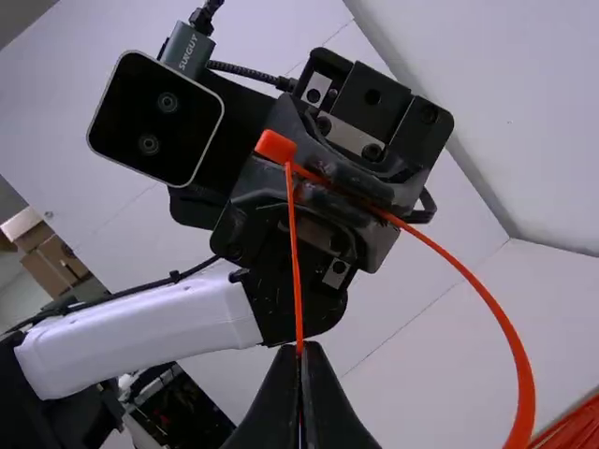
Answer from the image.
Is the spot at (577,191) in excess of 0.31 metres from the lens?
Yep.
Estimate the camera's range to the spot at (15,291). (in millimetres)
3520 millimetres.
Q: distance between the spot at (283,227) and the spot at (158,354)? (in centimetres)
17.0 centimetres.
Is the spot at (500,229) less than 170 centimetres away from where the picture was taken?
Yep.
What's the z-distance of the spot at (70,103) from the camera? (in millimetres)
731 millimetres.
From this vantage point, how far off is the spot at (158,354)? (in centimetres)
26.2 centimetres.
